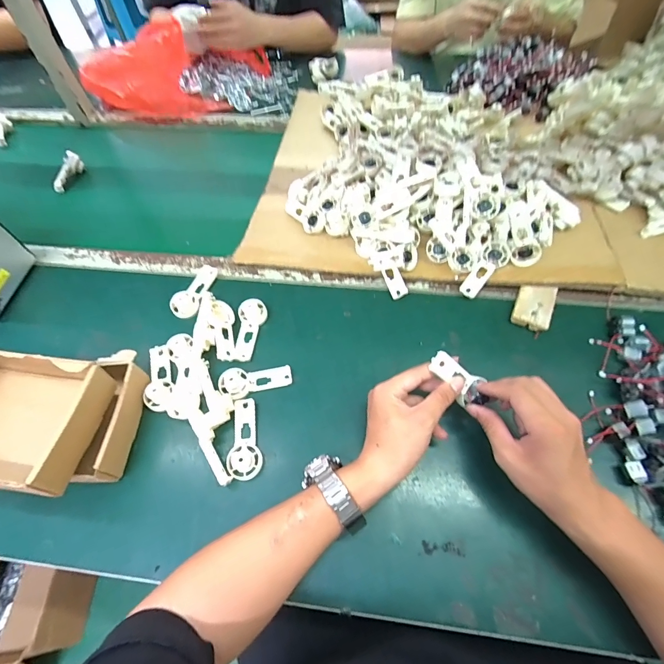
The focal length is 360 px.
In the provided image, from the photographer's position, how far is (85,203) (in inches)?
29.99

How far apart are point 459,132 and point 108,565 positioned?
32.03 inches

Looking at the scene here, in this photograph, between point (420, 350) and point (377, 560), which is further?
point (420, 350)

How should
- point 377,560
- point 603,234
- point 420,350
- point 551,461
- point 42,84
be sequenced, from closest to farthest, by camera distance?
point 551,461
point 377,560
point 420,350
point 603,234
point 42,84

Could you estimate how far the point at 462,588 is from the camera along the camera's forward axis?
36.2 cm

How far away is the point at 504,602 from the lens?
1.169ft

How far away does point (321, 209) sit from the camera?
616 millimetres

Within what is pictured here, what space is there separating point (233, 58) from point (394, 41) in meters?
0.466

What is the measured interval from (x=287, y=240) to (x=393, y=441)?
381mm

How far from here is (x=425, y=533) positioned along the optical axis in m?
0.387

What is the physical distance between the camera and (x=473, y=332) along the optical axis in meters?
0.507

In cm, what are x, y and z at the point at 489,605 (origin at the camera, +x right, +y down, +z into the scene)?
(15.6, 27.1, 35.5)

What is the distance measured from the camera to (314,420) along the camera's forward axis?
17.82 inches

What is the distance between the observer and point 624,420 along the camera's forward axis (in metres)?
0.434

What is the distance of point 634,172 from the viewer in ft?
1.867

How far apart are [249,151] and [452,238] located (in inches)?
21.21

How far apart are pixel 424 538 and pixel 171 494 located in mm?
291

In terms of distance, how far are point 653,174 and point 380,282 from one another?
17.57 inches

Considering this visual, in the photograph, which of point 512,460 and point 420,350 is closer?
point 512,460

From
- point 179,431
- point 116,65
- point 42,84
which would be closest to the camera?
point 179,431

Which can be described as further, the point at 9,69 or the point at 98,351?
the point at 9,69

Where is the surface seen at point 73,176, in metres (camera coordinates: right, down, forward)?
(-0.546, -0.327, 0.754)

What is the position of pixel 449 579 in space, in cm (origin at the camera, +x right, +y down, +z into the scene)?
(12.0, 25.4, 36.7)
